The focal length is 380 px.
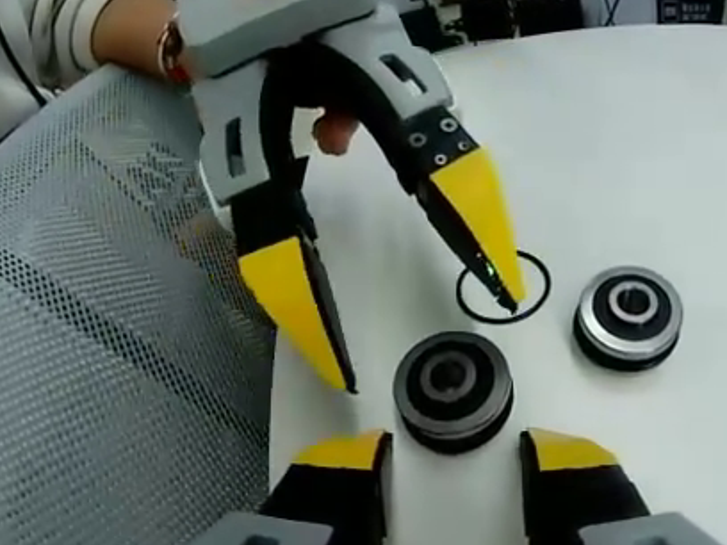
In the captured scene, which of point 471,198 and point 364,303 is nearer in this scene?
point 471,198

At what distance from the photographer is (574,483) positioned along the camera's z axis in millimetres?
64

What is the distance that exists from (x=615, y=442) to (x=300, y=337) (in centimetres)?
10.9

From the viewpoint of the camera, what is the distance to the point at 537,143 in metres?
0.24

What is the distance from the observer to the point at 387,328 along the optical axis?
17.4 cm

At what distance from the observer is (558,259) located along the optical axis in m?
0.16

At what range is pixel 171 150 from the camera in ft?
0.77

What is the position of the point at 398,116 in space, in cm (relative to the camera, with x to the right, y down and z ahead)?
(1.0, -5.1, 11.5)

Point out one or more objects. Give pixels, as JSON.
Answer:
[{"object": "freed ring", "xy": [503, 321]}]

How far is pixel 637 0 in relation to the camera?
3.878ft

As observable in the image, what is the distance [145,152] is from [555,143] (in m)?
0.28

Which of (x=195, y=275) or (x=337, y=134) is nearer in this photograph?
(x=337, y=134)

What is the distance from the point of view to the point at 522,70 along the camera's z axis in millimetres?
352

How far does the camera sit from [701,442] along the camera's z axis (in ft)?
0.27

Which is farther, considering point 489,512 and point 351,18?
point 351,18

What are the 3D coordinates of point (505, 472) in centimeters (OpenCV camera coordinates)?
(4.5, 7.0, 11.0)

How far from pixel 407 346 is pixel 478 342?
0.04m

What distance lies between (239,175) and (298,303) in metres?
0.05
